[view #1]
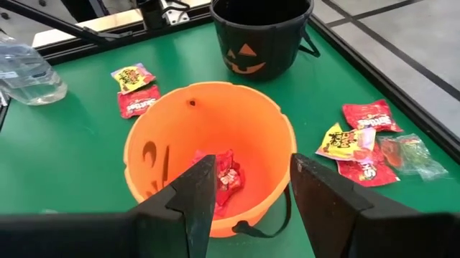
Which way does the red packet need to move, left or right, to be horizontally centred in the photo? right
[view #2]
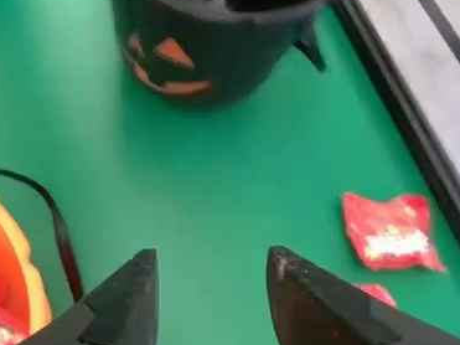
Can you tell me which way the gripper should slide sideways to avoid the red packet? left
